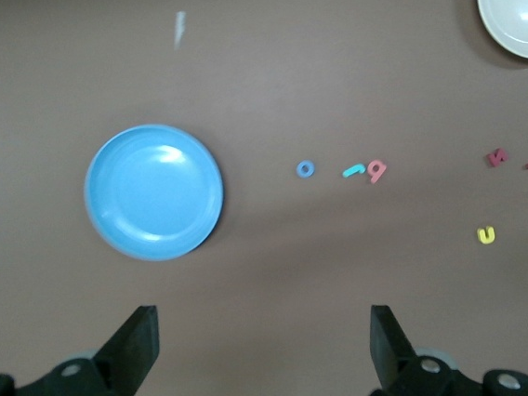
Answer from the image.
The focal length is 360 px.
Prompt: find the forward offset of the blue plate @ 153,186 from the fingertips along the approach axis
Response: 14.9 in.

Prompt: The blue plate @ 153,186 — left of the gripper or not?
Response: yes

